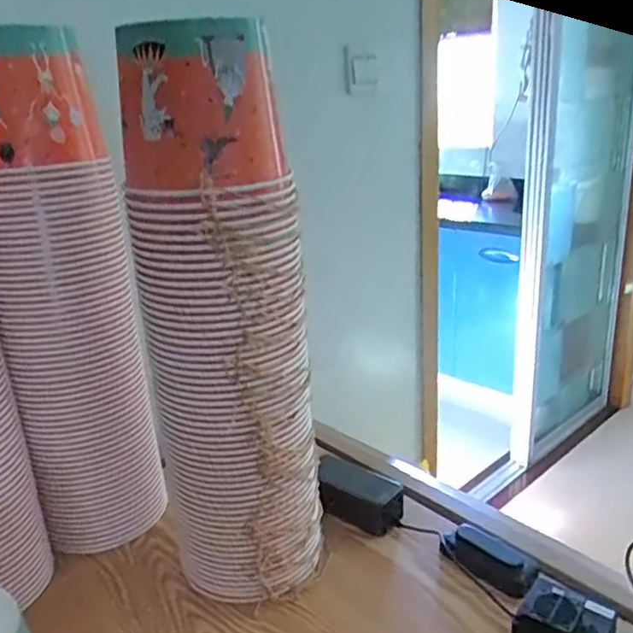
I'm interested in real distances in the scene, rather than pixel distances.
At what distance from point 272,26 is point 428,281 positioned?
822 mm

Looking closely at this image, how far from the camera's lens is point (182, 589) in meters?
0.70

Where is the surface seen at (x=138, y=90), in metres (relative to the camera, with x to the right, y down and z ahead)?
(-0.150, -0.191, 0.530)

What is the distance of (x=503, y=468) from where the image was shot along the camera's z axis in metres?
2.23

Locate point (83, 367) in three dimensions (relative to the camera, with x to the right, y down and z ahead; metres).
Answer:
(-0.269, 0.059, 0.719)

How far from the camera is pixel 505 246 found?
2696mm

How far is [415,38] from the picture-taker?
1420mm

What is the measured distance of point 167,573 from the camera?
72.6cm

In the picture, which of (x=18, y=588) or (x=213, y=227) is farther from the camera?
(x=18, y=588)

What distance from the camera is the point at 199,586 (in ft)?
2.28

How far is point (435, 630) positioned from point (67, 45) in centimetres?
71.9

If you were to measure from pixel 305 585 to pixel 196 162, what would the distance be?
1.533ft

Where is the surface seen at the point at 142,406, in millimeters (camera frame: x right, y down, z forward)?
(-210, 108, 752)

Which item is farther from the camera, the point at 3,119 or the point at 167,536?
the point at 167,536

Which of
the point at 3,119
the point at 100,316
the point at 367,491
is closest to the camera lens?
the point at 3,119

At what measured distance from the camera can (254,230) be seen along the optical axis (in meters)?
0.55

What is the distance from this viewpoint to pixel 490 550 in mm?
707

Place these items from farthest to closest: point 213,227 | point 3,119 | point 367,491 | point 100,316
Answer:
point 367,491 > point 100,316 > point 3,119 > point 213,227

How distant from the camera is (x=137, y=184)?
0.56 m

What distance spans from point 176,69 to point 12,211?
26.5cm

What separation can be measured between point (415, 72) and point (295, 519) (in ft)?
3.92

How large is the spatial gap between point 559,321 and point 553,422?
0.41 m

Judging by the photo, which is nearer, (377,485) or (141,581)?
(141,581)
